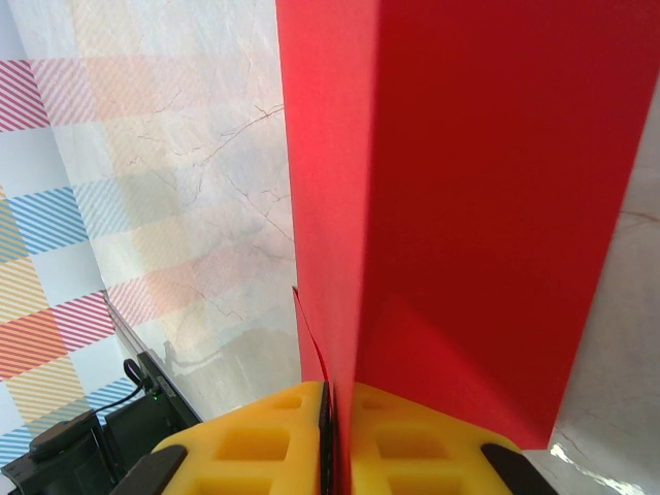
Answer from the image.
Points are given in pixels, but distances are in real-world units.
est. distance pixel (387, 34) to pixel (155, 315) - 372 mm
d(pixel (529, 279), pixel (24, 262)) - 701 mm
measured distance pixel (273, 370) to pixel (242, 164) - 104 mm
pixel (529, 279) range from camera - 79 mm
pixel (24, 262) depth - 588 mm
